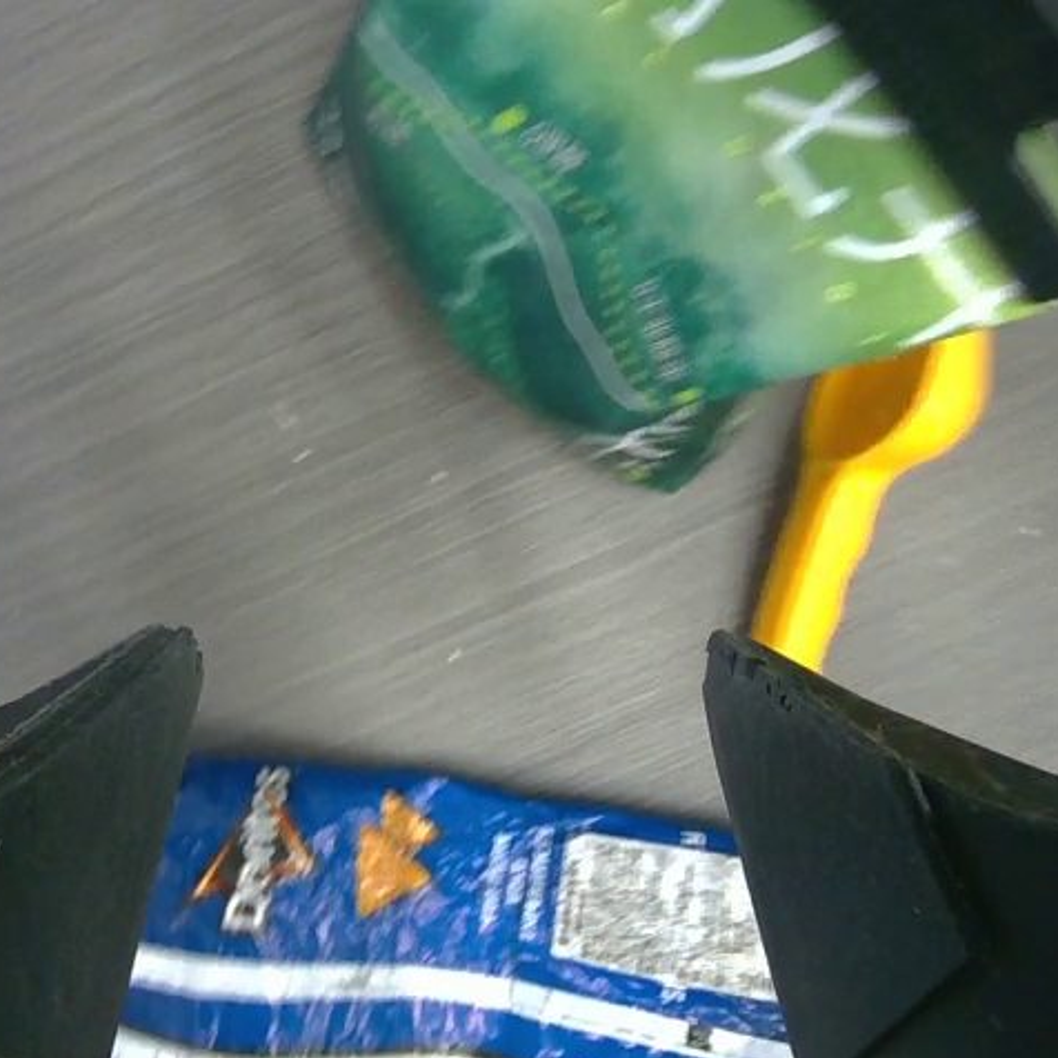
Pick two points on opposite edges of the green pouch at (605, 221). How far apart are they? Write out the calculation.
Actual span ≈ 12.6 cm
Endpoints: (449, 333), (850, 49)
Apparent span = √((850 − 449)² + (333 − 49)²) = 491 px
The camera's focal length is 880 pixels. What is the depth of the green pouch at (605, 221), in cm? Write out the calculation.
Depth = focal length × actual span ÷ apparent span = 880 × 12.6 ÷ 491 = 22.6 cm
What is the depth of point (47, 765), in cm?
9.4
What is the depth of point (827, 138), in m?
0.20
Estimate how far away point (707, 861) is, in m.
0.34
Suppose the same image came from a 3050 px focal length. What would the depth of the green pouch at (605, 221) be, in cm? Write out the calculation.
Depth = focal length × actual span ÷ apparent span = 3050 × 12.6 ÷ 491 = 78.3 cm
